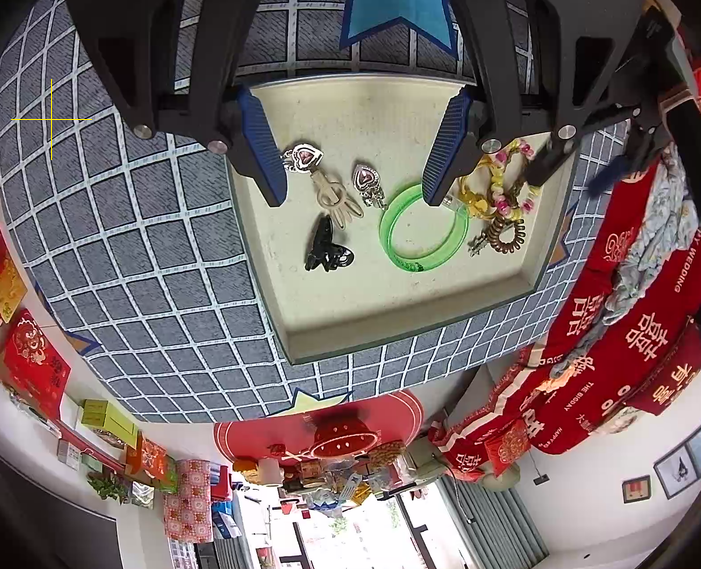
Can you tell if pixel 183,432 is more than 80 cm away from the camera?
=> Yep.
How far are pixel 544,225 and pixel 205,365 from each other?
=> 39.0 cm.
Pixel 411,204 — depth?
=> 18.0 cm.
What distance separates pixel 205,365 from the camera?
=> 24.9 cm.
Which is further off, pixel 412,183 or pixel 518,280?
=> Pixel 518,280.
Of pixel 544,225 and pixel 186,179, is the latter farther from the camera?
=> Nope.
